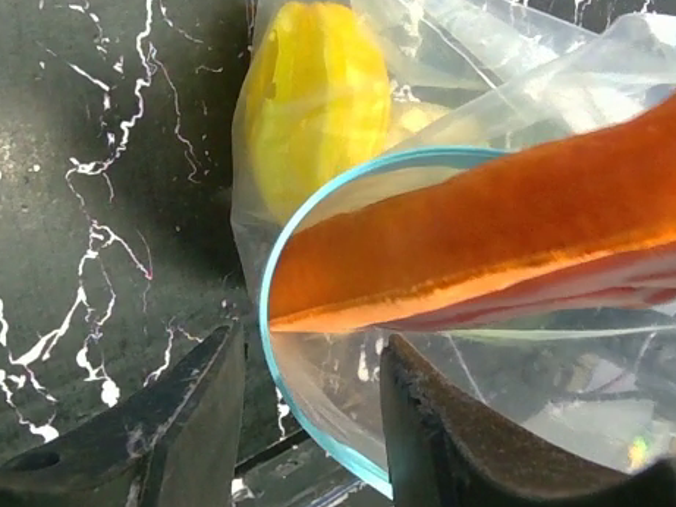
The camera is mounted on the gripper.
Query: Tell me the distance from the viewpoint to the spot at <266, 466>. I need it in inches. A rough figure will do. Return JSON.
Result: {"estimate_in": 16}
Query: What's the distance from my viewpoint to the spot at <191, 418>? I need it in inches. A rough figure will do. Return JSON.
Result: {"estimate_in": 3}
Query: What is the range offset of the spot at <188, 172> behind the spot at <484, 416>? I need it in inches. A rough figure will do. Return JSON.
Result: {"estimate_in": 8}
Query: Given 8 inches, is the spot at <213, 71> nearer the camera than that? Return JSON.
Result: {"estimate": false}
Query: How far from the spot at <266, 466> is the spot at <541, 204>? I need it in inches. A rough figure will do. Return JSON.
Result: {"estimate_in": 13}
